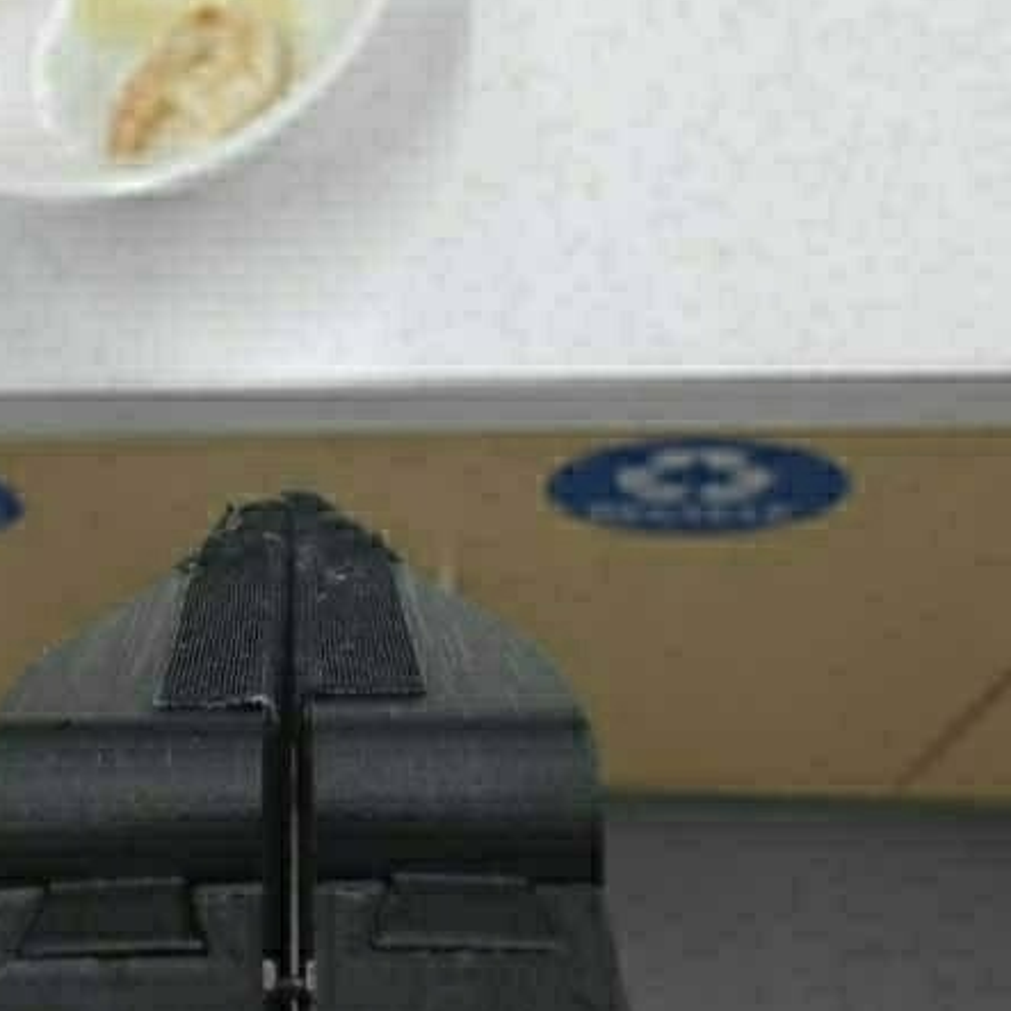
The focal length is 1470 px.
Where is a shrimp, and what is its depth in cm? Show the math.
Pixel: (217, 71)
Edges: (128, 161), (266, 22)
Size in pixels = √((266 - 128)² + (161 - 22)²) = 196 px
Real size ≈ 5.5 cm
Depth = focal length · real size / size in pixels = 1470 · 5.5 / 196 = 41.2 cm
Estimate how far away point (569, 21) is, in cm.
39.2
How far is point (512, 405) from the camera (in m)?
0.382
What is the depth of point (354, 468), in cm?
48.7
